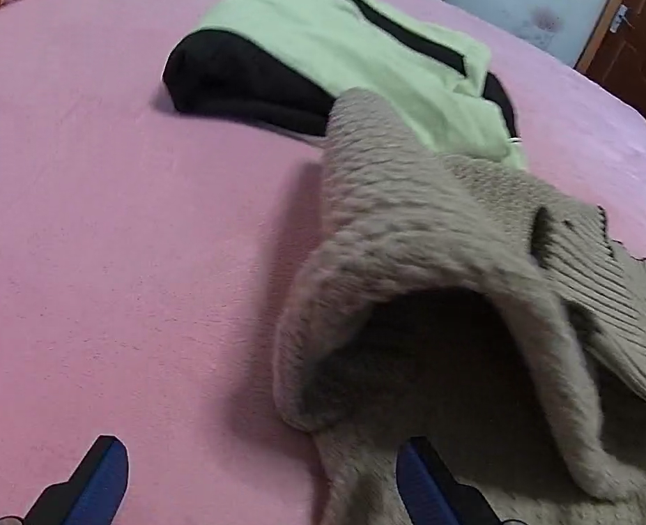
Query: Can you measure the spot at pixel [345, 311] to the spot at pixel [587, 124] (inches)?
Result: around 29.6 inches
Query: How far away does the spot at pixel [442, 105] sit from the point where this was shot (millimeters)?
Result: around 289 millimeters
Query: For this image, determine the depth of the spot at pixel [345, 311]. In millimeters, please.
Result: around 103 millimeters
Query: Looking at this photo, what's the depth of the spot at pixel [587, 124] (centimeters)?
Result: around 62.9 centimeters
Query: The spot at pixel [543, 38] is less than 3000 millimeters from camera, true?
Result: yes
